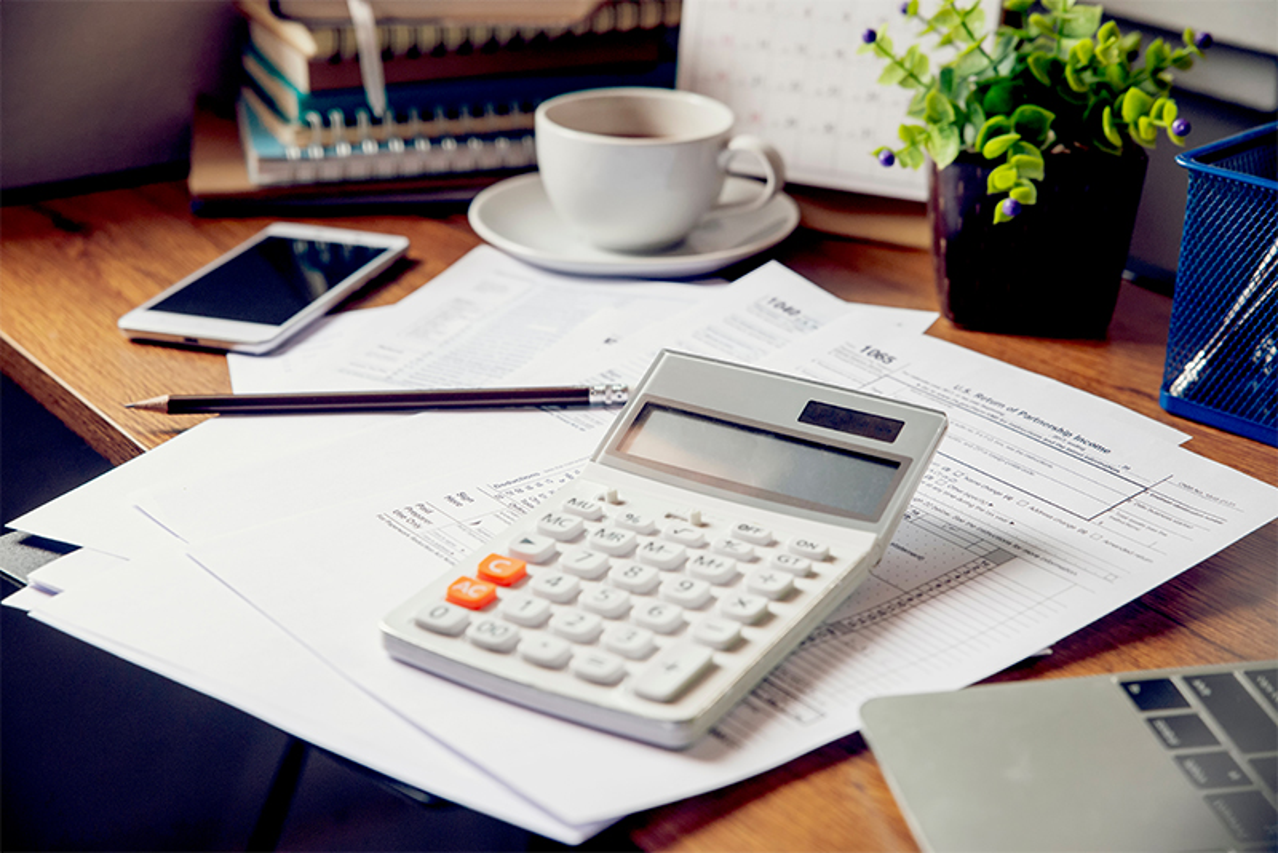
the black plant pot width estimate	3 inches
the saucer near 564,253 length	6 inches
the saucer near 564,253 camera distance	27 inches
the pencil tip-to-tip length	7 inches
